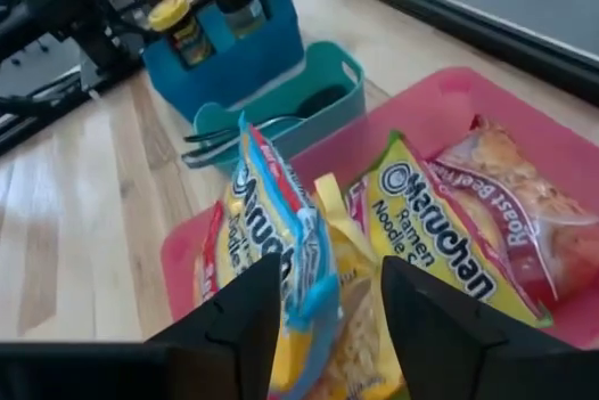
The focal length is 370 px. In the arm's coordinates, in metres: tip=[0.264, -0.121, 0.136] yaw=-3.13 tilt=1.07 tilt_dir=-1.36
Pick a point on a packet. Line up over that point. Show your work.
Packet: pixel (418, 227)
Going straight down, the gripper lands at: (377, 345)
Gap right in the image ~ 0.029 m
Gap up in the image ~ 0.063 m
Image right, in the arm's axes = (cos(yaw), sin(yaw)) = (cos(-3.13), sin(-3.13)) = (-1.000, -0.012)
Image up, in the arm's axes = (-sin(yaw), cos(yaw)) = (0.012, -1.000)
Move = gap right * image right + gap up * image up = 0.029 * (-1.000, -0.012) + 0.063 * (0.012, -1.000) = (-0.028, -0.063) m
Target = tip + move = (0.264, -0.121) + (-0.028, -0.063) = (0.236, -0.184) m
Distance to move = sqrt((-0.028)**2 + (-0.063)**2) = 0.069 m
Lined up before moving (within 0.02 m)? 0.069 >= 0.02, so no
